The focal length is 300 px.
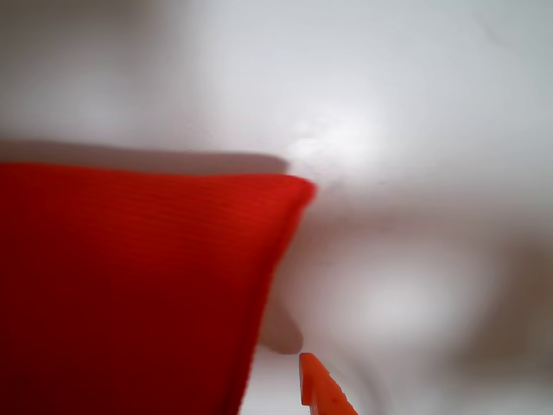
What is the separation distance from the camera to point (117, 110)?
78 mm

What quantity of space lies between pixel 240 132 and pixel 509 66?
0.087 m

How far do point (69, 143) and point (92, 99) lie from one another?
0.044 ft

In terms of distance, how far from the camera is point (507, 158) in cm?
10.4

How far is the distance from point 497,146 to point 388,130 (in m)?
0.041

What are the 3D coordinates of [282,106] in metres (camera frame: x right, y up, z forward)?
(0.002, 0.030, 0.085)

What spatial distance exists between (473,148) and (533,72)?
0.099 feet

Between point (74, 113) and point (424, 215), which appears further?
point (424, 215)

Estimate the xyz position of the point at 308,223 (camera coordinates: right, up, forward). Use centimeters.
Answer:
(1.1, -0.4, 10.0)

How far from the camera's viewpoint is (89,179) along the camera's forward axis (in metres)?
0.084

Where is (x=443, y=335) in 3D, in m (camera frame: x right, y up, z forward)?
(0.070, -0.051, 0.124)

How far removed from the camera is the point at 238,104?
0.083 meters

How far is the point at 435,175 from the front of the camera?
0.333 ft

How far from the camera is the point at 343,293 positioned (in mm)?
112

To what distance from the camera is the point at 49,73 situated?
0.072m

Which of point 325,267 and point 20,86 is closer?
point 20,86

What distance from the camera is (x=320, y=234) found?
0.102 meters

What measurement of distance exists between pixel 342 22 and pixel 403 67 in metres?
0.022

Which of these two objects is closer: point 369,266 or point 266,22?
point 266,22

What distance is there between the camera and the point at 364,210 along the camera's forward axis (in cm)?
10.2

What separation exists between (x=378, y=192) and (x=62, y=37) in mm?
96
